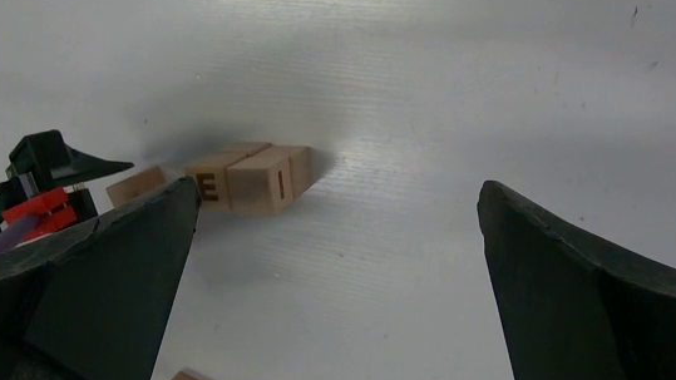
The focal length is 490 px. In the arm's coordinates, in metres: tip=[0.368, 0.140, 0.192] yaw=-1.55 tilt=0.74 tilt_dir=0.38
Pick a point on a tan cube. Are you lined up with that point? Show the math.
Tan cube: at (261, 191)
Spot straight below the gripper: (435, 107)
Offset right in the picture ≈ -0.094 m
Offset up in the picture ≈ -0.046 m
Picture right, in the arm's axes = (cos(yaw), sin(yaw)) = (cos(-1.55), sin(-1.55)) = (0.021, -1.000)
Picture up, in the arm's axes = (-sin(yaw), cos(yaw)) = (1.000, 0.021)
Move = offset right × picture right + offset up × picture up = -0.094 × (0.021, -1.000) + (-0.046) × (1.000, 0.021) = (-0.048, 0.093) m
Target = tip + move = (0.368, 0.140) + (-0.048, 0.093) = (0.320, 0.233) m
Length of the move = √((-0.048)² + 0.093²) = 0.105 m
Lined up (within 0.02 m)? 0.105 ≥ 0.02, so no
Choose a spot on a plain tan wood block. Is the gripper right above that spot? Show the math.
Plain tan wood block: at (208, 169)
Spot straight below the gripper: (435, 107)
Offset right in the picture ≈ -0.130 m
Offset up in the picture ≈ -0.035 m
Picture right, in the arm's axes = (cos(yaw), sin(yaw)) = (cos(-1.55), sin(-1.55)) = (0.021, -1.000)
Picture up, in the arm's axes = (-sin(yaw), cos(yaw)) = (1.000, 0.021)
Move = offset right × picture right + offset up × picture up = -0.130 × (0.021, -1.000) + (-0.035) × (1.000, 0.021) = (-0.038, 0.129) m
Target = tip + move = (0.368, 0.140) + (-0.038, 0.129) = (0.330, 0.269) m
Length of the move = √((-0.038)² + 0.129²) = 0.134 m
Lined up (within 0.02 m)? 0.134 ≥ 0.02, so no
